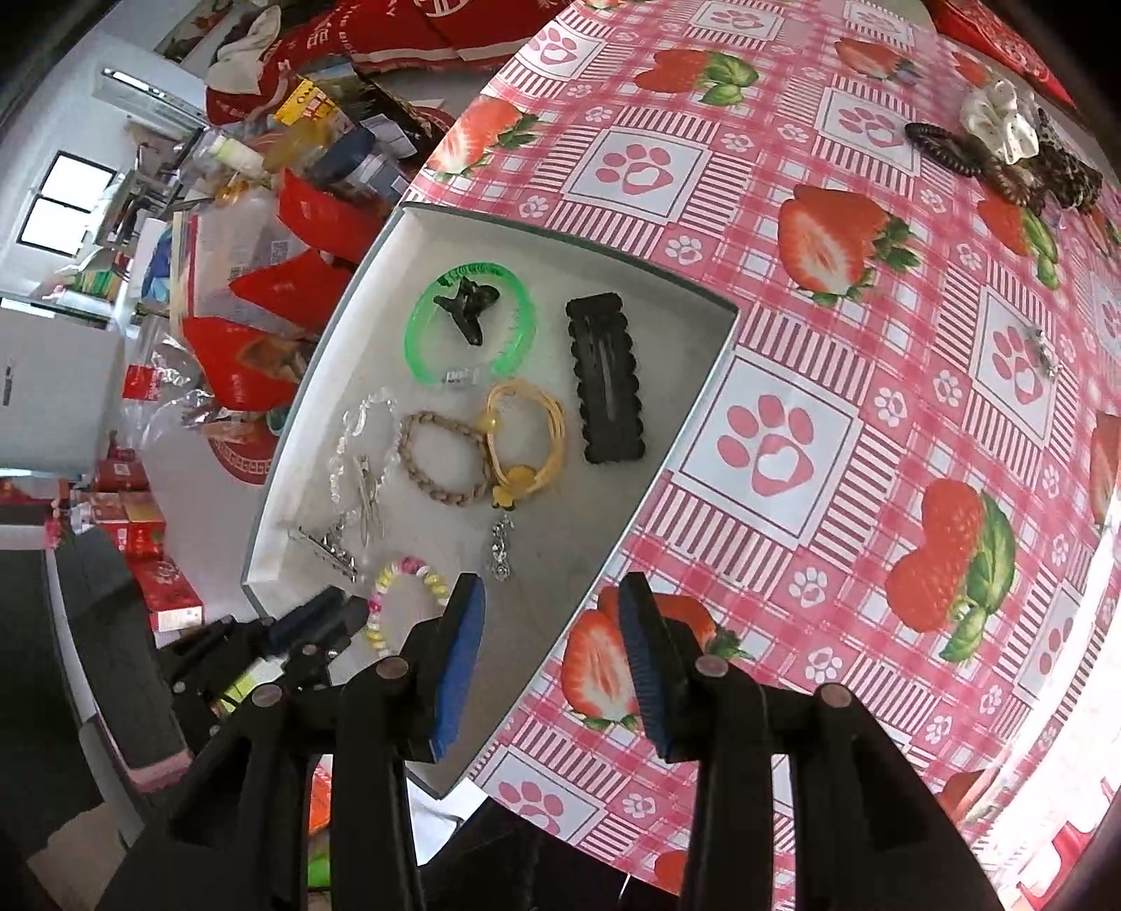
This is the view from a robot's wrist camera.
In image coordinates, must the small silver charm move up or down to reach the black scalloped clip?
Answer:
Up
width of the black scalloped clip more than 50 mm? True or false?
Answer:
False
